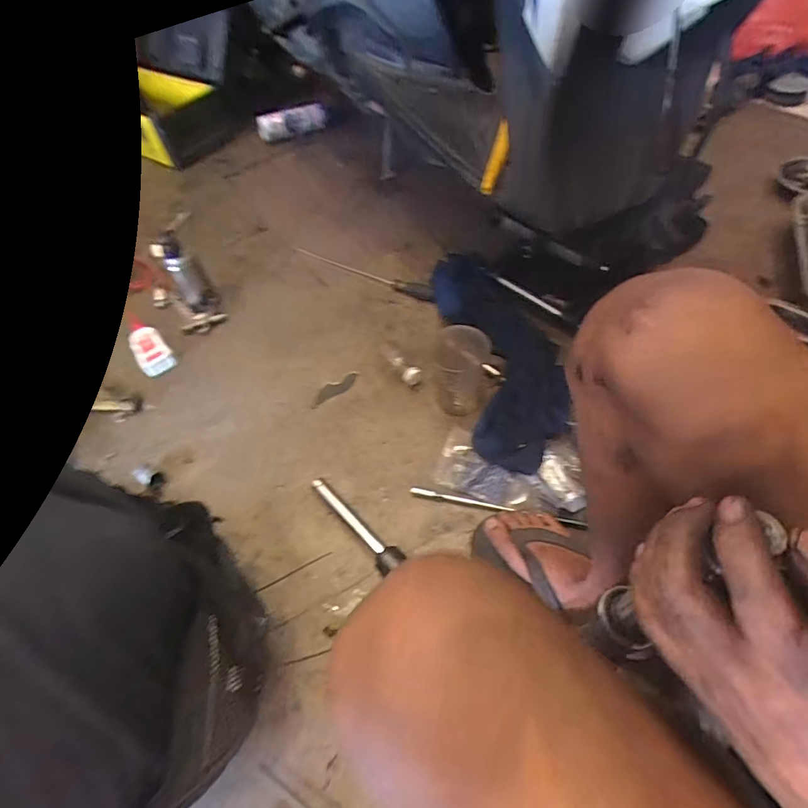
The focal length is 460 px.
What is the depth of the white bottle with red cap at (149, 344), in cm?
95.0
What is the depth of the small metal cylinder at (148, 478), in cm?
75.2
